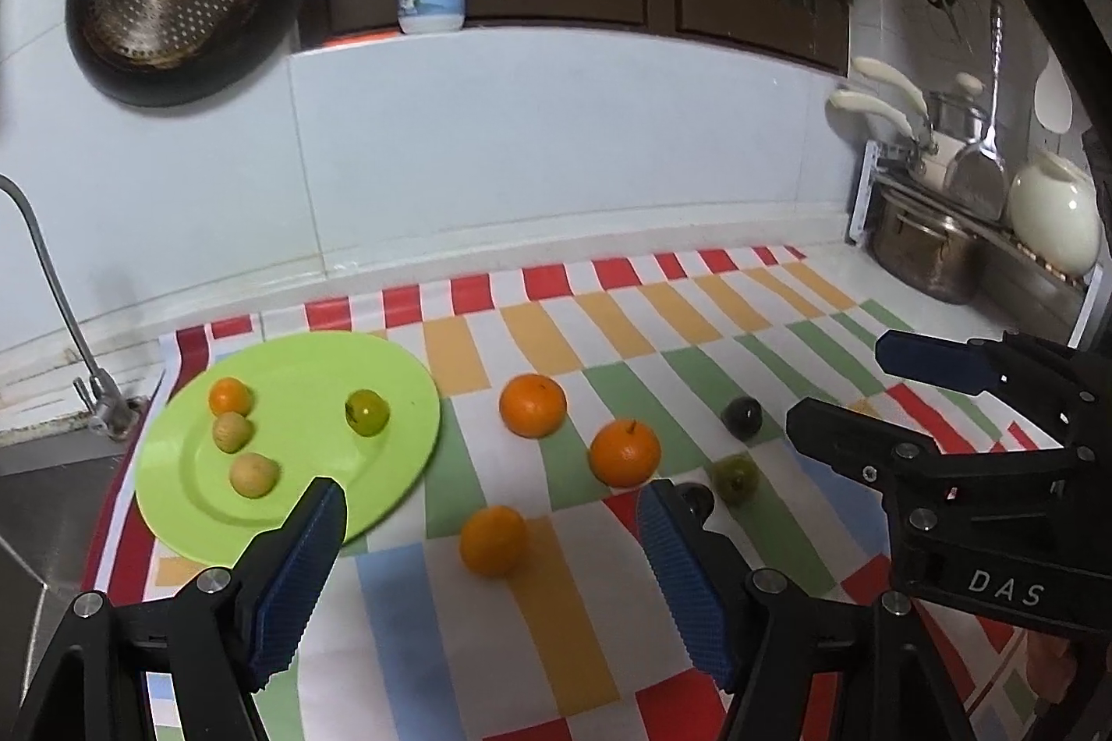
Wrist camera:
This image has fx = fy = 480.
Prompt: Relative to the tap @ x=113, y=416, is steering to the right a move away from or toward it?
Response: away from

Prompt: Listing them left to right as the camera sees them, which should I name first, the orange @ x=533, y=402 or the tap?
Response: the tap

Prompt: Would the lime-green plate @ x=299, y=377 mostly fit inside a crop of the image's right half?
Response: no

